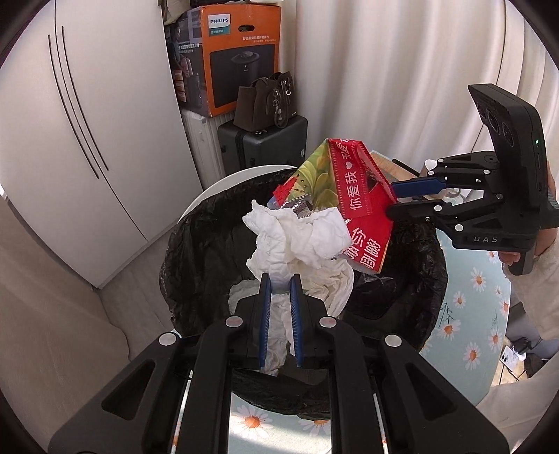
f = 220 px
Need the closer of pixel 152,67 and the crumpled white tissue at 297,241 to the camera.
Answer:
crumpled white tissue at 297,241
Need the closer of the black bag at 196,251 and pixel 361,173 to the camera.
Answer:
pixel 361,173
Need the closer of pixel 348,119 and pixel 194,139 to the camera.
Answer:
pixel 348,119
